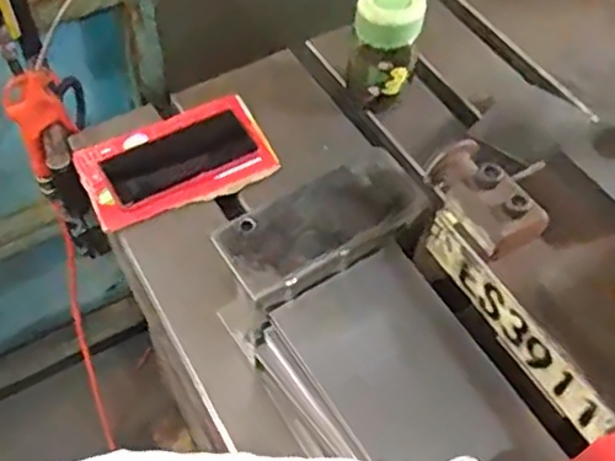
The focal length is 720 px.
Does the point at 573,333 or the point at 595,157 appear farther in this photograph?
the point at 595,157

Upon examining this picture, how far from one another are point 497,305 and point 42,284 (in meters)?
1.05

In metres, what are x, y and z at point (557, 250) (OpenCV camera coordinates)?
(0.184, 0.016, 0.570)

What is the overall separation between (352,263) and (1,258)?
0.88 meters

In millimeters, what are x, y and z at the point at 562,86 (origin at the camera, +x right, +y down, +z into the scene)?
(285, -161, 881)

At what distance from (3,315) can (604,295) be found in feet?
3.83

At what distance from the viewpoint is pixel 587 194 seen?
61.1 centimetres

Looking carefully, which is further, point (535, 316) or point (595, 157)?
point (595, 157)

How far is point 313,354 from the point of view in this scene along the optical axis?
0.57 m

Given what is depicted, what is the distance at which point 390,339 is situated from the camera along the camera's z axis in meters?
0.57

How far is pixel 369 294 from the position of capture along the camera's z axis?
1.883 ft

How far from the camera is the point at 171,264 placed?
0.75 metres

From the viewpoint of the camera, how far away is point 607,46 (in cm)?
90.2

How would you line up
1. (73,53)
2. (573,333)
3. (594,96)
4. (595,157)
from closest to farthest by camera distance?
1. (573,333)
2. (595,157)
3. (594,96)
4. (73,53)

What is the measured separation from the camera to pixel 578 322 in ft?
1.79

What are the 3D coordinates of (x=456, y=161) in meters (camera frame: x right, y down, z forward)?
(0.110, -0.051, 0.572)

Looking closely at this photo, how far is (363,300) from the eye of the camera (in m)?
0.57

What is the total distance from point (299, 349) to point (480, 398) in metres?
0.14

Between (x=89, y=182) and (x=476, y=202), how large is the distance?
0.42m

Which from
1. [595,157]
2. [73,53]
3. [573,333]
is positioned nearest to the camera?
[573,333]

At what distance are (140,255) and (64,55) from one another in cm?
43.3

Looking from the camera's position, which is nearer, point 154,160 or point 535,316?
point 535,316

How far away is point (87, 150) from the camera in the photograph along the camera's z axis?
761 millimetres
